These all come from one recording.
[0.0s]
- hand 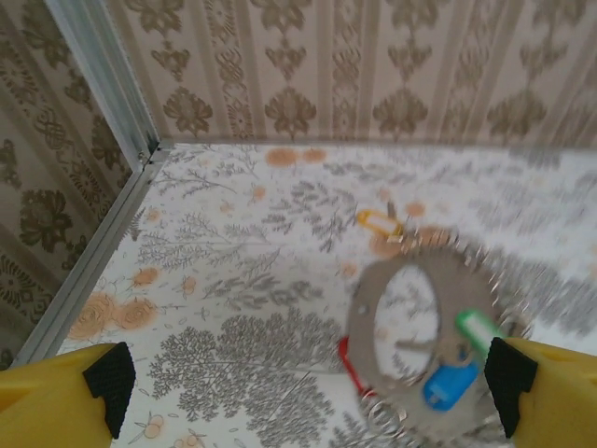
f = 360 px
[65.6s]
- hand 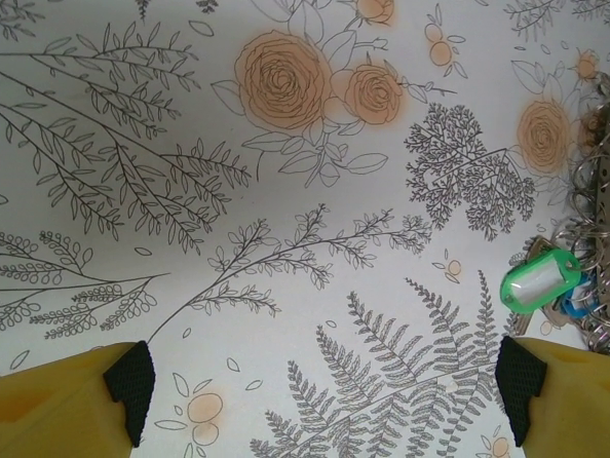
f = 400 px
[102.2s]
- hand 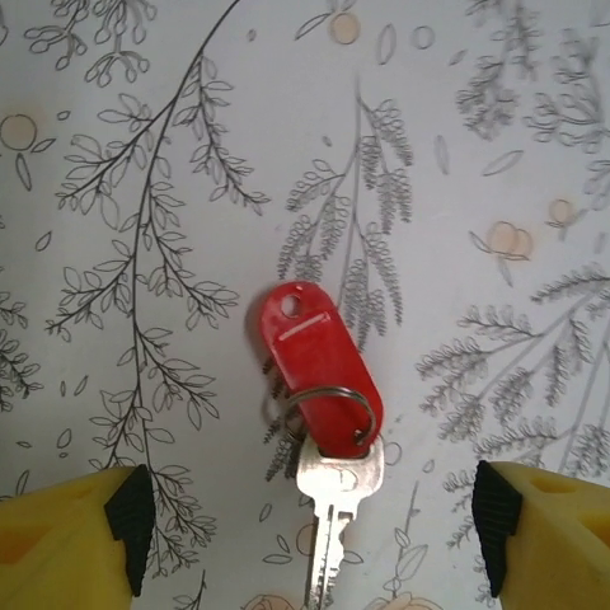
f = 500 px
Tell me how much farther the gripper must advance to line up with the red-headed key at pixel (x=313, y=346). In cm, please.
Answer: 4.2 centimeters
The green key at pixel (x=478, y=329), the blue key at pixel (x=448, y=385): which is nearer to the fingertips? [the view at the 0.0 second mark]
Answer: the blue key
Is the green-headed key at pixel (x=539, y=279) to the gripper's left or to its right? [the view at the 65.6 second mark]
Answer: right
